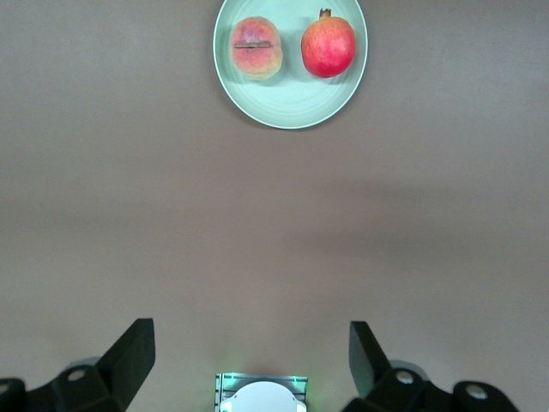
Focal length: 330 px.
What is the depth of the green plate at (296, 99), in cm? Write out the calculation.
Actual size ≈ 22.3 cm
Opposite edges: (215, 64), (364, 64)
Size in the image = 364 - 215 = 149 px
Distance = focal length * actual size / size in the image = 330 * 22.3 / 149 = 49.4 cm
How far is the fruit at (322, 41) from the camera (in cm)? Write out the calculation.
Actual size ≈ 7.4 cm
Opposite edges: (306, 31), (351, 61)
Size in the image = sqrt((351 - 306)^2 + (61 - 31)^2) = 54 px
Distance = focal length * actual size / size in the image = 330 * 7.4 / 54 = 45.2 cm
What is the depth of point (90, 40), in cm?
49.4
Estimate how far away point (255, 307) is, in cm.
64.3
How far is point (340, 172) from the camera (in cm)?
56.5
